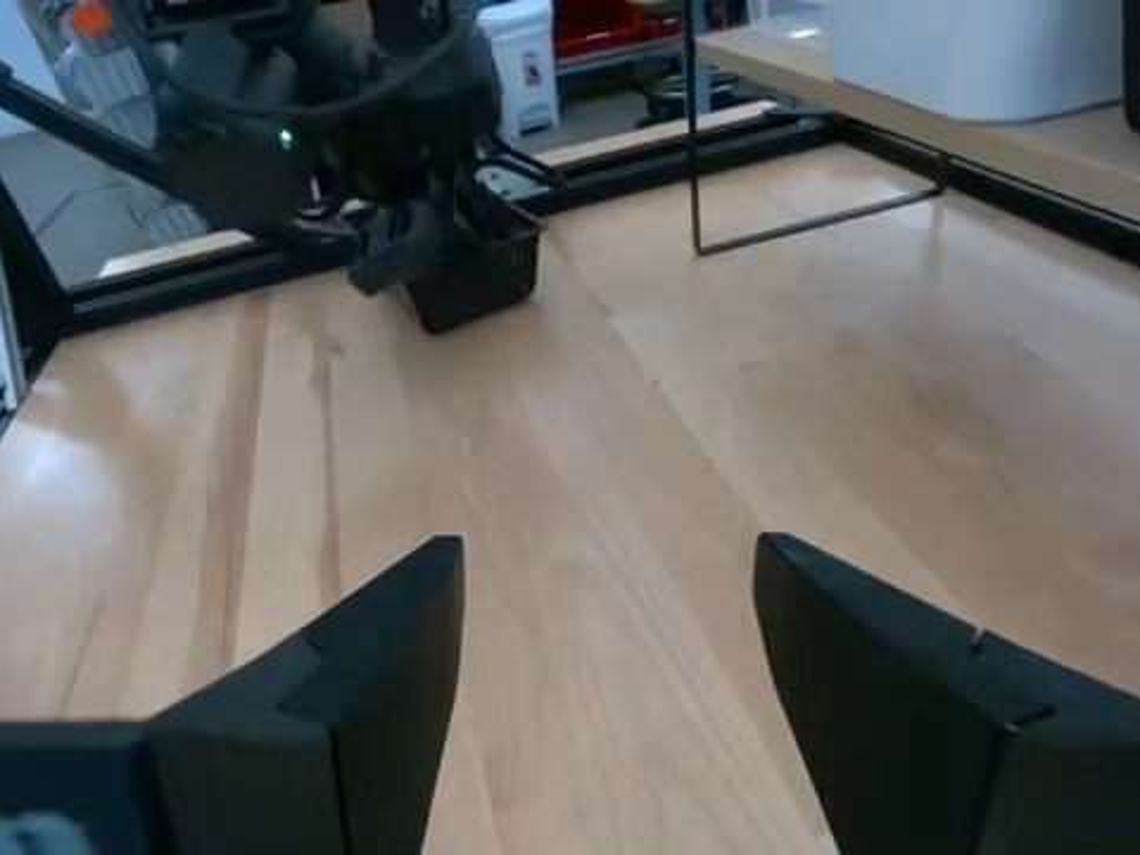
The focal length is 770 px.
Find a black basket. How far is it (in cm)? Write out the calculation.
Location: (485, 281)
Opposite edges: (424, 325), (542, 225)
Apparent size = sqrt((542 - 424)^2 + (325 - 225)^2) = 155 px
Physical size ≈ 10.5 cm
Depth = focal length * physical size / apparent size = 770 * 10.5 / 155 = 52.2 cm
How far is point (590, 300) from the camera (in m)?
0.535
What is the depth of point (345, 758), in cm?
6.0
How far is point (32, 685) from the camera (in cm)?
33.0
